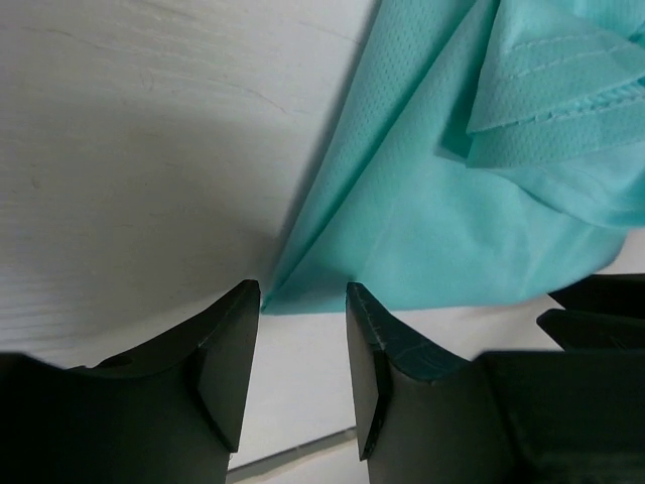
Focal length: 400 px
Compare the depth of the point at column 159, row 372 and the point at column 250, row 397; which is closer to the camera?
The point at column 159, row 372 is closer to the camera.
Please compute the straight-line distance between the point at column 250, row 397 and the point at column 285, row 98. A rough figure will do.
Around 7 in.
Give the depth of the point at column 32, row 26 relative to the camera. A rough figure will do.
Looks like 3 in.
I wonder if the point at column 104, row 146 is further away from the camera than the point at column 420, row 148.
nope
